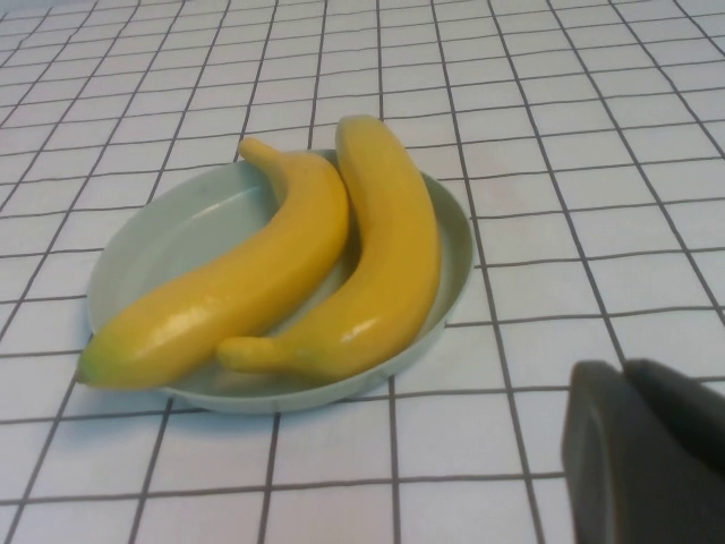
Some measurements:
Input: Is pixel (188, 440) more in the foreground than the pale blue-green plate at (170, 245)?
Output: Yep.
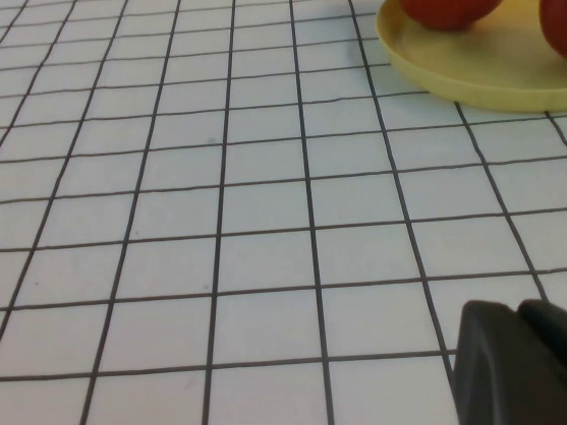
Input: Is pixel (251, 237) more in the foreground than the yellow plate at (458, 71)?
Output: Yep.
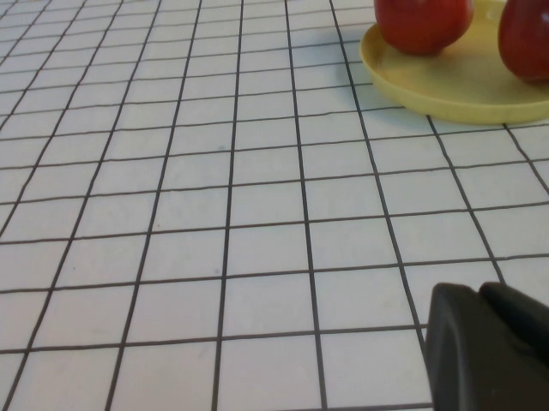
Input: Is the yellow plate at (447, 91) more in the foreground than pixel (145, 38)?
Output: Yep.
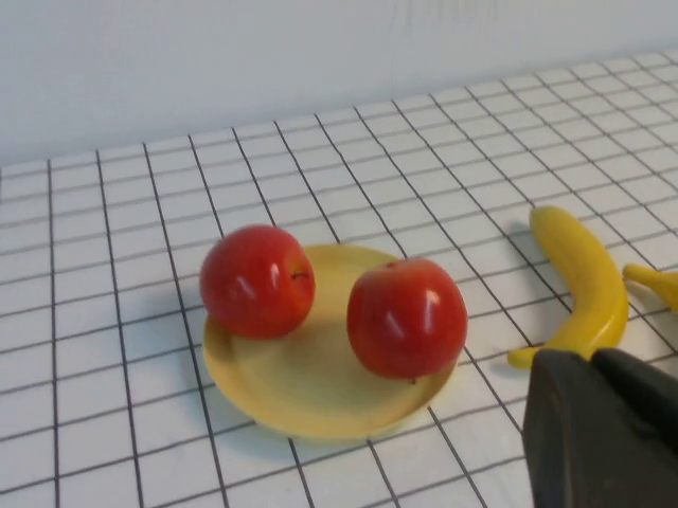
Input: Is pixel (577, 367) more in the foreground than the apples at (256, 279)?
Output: Yep.
